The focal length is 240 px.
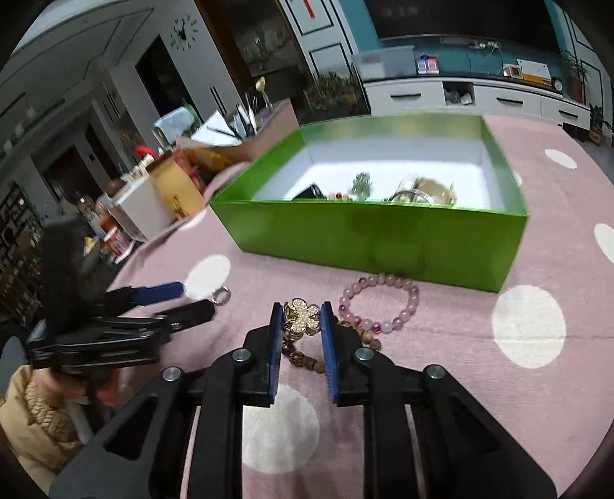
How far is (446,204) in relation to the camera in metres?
0.203

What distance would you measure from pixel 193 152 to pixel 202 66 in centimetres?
266.8

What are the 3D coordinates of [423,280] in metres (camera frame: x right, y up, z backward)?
(0.093, -0.024, -0.165)

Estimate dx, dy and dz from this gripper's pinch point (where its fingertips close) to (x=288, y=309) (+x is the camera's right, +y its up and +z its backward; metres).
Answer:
(-0.010, 0.001, -0.008)

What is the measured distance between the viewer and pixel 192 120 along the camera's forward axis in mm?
594

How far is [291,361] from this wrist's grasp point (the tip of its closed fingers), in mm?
53

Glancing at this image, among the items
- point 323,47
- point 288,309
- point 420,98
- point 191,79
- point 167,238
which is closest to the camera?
point 288,309

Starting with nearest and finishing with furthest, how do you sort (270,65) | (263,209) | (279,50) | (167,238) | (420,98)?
(263,209) < (167,238) < (420,98) < (279,50) < (270,65)

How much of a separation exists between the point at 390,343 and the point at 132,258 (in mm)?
429

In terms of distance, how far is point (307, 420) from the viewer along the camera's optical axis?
12.4 cm

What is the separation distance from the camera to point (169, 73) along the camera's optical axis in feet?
8.347

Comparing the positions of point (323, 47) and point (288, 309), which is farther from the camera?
point (323, 47)

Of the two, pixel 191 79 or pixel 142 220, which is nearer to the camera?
pixel 142 220

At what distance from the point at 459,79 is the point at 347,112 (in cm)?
91.1

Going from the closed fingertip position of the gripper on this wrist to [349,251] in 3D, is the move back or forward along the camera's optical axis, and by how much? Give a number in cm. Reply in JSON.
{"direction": "forward", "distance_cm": 5.3}

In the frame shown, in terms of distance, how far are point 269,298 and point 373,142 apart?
0.823ft

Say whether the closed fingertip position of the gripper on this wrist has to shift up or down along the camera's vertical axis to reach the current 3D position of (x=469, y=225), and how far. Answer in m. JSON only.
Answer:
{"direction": "up", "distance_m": 0.050}

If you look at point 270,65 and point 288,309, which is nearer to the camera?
point 288,309

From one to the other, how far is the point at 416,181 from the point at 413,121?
0.119 m

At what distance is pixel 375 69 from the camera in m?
1.305

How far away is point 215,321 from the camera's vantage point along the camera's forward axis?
214 mm

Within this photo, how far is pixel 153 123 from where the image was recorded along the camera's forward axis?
2.769 meters

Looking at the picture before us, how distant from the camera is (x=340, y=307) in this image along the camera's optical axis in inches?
6.84

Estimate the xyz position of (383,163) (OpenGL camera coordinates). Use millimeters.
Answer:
(115, 124, -311)

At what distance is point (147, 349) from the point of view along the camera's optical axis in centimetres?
11.0

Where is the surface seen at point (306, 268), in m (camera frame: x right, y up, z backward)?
(0.002, -0.018, -0.223)

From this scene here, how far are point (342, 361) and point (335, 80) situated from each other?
2.058m
